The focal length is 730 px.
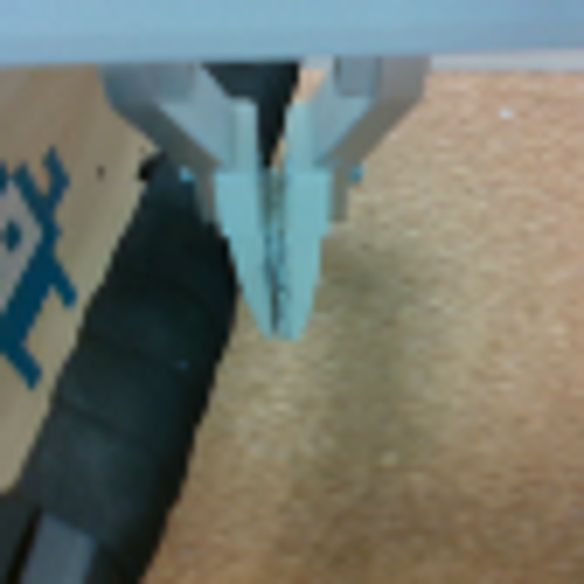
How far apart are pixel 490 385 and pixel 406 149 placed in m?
0.148

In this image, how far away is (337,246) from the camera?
0.360 metres

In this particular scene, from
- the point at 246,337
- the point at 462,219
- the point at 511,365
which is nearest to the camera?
the point at 511,365

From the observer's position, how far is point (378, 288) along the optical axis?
342mm

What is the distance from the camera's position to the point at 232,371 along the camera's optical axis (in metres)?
0.324

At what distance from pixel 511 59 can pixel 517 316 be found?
0.179 metres

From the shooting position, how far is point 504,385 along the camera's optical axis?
12.02 inches

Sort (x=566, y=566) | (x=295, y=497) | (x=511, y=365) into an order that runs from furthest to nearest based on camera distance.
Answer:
1. (x=511, y=365)
2. (x=295, y=497)
3. (x=566, y=566)

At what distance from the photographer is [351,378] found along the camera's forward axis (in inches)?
12.41

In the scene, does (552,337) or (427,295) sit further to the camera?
(427,295)

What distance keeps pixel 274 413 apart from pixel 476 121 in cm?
20.3

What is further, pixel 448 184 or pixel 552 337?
pixel 448 184

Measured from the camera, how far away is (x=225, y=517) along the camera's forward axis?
28.5 cm

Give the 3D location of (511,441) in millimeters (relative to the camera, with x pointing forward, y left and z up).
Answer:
(290, -84, -59)

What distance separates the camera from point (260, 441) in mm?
303

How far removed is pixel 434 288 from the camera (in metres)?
0.339

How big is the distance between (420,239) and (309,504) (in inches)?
5.56

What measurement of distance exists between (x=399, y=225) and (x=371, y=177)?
37 millimetres

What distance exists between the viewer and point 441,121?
1.330 feet

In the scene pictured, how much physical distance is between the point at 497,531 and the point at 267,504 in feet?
0.284

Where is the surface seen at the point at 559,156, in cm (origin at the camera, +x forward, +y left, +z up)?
(38.0, -13.4, 7.1)

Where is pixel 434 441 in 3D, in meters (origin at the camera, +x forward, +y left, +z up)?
(0.294, -0.054, -0.060)

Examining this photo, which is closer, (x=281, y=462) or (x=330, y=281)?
(x=281, y=462)
